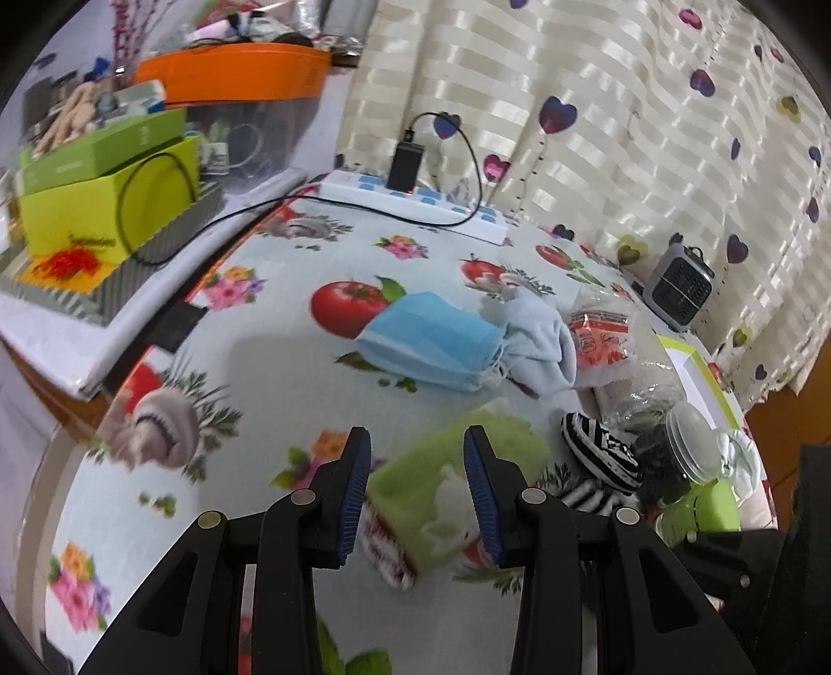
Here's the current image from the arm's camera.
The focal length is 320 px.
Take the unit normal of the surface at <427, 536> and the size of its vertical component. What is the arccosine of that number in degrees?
17
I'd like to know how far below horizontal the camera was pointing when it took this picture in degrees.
42
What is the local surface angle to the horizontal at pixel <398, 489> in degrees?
6
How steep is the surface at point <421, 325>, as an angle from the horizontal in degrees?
25
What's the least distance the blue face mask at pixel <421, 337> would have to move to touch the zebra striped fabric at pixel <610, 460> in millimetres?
53
